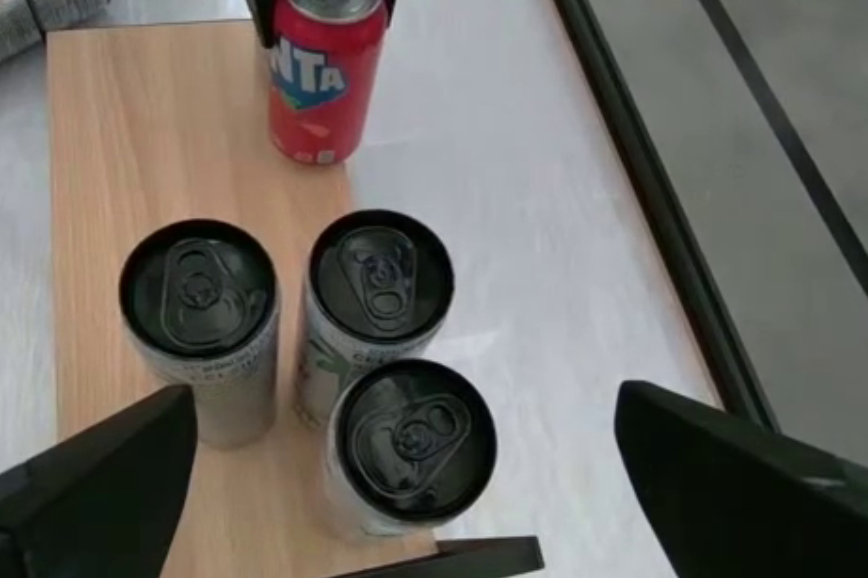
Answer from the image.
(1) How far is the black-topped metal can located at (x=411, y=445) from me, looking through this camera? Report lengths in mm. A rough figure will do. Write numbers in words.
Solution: two hundred two millimetres
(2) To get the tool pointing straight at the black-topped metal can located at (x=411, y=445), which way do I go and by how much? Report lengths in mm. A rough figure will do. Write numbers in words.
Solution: right by ten millimetres, then down by fifty-four millimetres
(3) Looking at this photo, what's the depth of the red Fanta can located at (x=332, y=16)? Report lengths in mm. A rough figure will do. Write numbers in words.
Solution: three hundred twelve millimetres
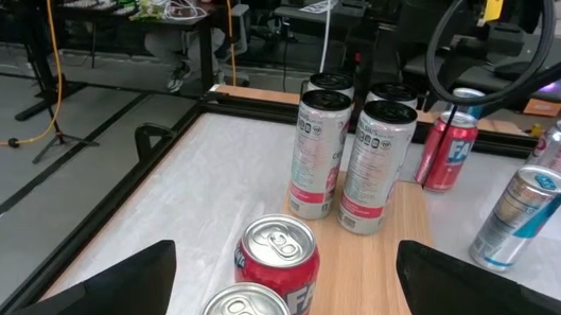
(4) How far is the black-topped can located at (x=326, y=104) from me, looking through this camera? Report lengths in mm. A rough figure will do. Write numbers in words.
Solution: three hundred sixty-four millimetres
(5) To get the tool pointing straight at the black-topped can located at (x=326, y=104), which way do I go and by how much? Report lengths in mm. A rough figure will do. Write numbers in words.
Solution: right by sixty-seven millimetres, then up by twenty-one millimetres
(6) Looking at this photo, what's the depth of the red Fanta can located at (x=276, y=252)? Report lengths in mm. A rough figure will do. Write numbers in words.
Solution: two hundred forty-five millimetres
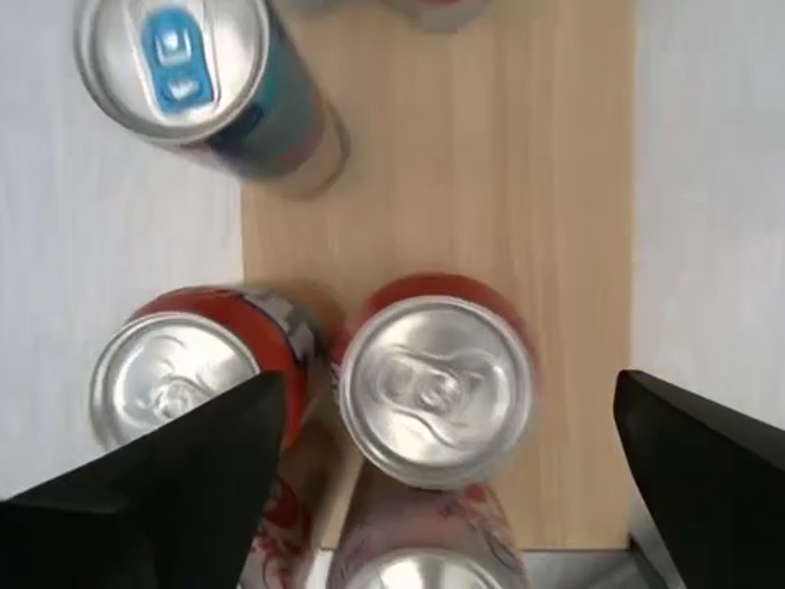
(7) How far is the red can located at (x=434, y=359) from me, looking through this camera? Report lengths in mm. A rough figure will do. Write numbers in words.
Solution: one hundred forty-six millimetres
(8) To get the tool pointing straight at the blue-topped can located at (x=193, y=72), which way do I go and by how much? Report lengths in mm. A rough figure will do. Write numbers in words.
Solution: left by sixty-one millimetres, then up by sixty-four millimetres
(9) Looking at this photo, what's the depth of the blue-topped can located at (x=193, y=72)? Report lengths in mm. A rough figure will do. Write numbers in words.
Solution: one hundred thirty-two millimetres
